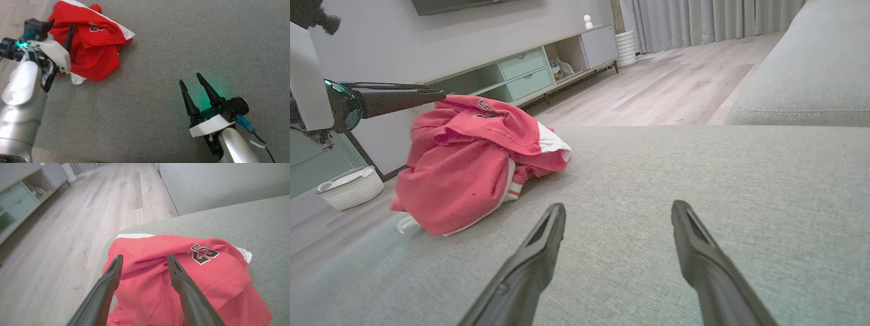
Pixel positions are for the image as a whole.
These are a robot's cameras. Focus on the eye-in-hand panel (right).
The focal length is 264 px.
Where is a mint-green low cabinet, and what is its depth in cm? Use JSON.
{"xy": [524, 70], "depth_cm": 206.2}
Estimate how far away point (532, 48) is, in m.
2.05
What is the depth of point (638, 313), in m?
0.14
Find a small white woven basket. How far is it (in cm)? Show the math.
Location: (353, 192)
Edges: (345, 175), (356, 206)
Span in pixels = sqrt((356 - 345)^2 + (206 - 175)^2) = 33 px
Actual span: about 19.9 cm
Distance from the camera = focal length * actual span / span in pixels = 264 * 19.9 / 33 = 159.2 cm
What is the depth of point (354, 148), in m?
1.65
